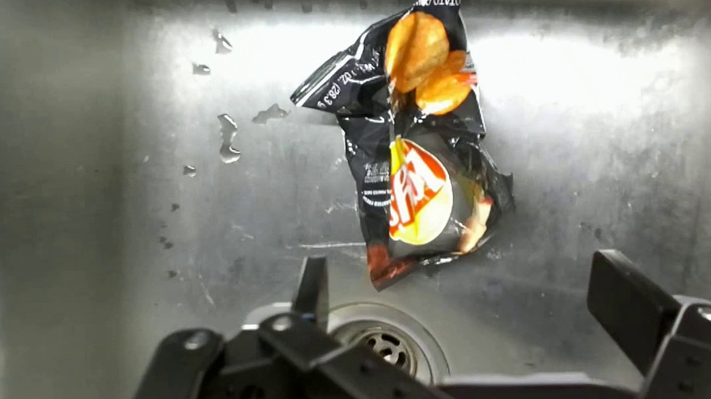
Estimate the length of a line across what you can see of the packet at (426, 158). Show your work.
Real size ≈ 14.2 cm
Endpoints: (369, 27), (468, 252)
Size in the image = √((468 - 369)² + (252 - 27)²) = 246 px
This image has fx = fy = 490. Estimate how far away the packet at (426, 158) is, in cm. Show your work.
Depth = focal length · real size / size in the image = 490 · 14.2 / 246 = 28.3 cm
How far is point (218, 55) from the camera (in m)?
0.33
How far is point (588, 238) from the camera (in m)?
0.29
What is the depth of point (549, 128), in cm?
28.8
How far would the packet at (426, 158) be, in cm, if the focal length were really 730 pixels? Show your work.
Depth = focal length · real size / size in the image = 730 · 14.2 / 246 = 42.1 cm
